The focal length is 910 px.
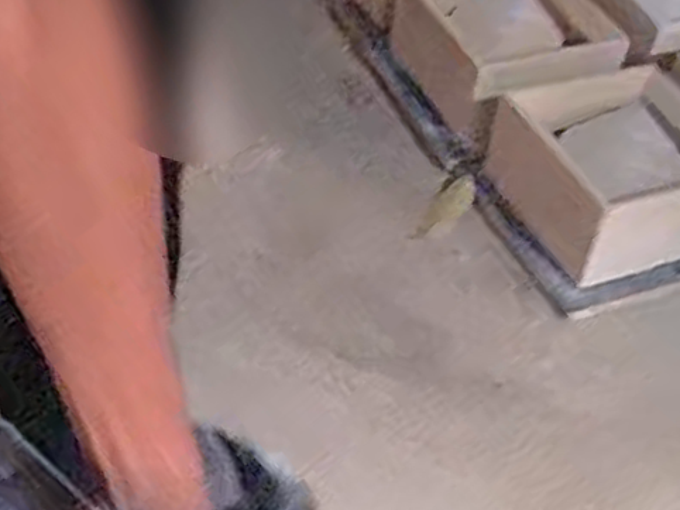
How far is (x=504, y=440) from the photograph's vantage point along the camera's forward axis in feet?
2.693

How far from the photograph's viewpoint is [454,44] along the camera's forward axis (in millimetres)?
1060

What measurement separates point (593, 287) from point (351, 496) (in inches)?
13.03

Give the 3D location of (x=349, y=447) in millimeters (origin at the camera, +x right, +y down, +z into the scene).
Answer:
(9, 176, 820)

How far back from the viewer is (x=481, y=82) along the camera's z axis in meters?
1.016

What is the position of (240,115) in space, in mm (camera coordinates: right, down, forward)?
(-126, -175, 1224)

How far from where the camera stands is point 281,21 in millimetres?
1286

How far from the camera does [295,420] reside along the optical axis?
33.03 inches

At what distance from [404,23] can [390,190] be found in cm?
20.1

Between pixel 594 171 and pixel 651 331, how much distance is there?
0.176 m

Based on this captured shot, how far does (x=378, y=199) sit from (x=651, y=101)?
31.8 centimetres

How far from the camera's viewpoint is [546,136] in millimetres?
946

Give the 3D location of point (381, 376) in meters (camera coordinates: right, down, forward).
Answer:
(0.040, 0.116, 0.859)

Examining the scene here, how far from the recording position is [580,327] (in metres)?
0.901

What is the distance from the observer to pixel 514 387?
84.7 centimetres

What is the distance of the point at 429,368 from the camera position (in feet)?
2.784

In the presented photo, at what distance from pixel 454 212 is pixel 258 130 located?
32.0cm

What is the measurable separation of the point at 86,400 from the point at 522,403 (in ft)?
1.688
